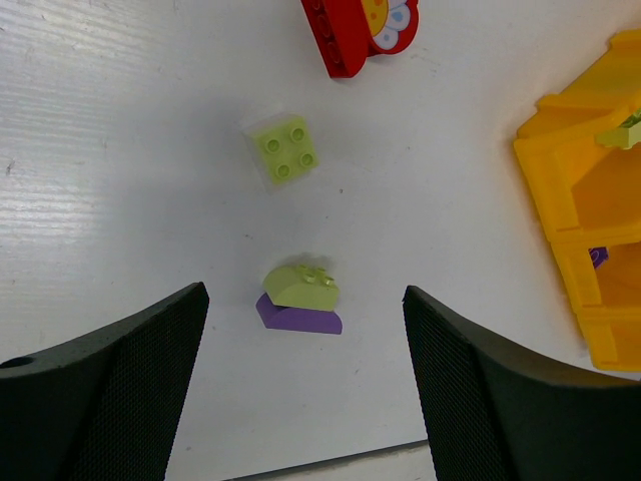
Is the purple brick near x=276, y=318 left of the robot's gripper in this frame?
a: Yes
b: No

a

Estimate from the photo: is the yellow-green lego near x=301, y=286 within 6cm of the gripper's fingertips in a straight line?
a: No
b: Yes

a

